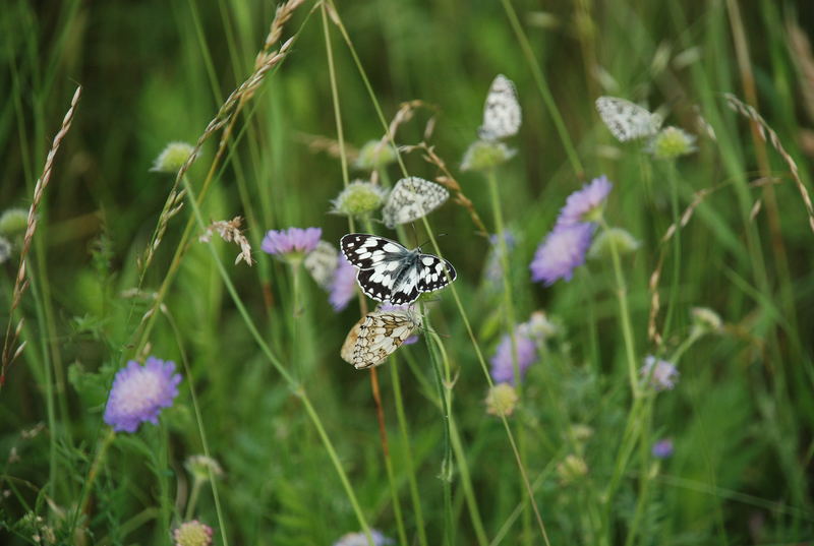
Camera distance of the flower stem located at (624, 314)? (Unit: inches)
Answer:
22.4
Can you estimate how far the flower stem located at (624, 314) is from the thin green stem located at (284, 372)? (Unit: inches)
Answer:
6.1
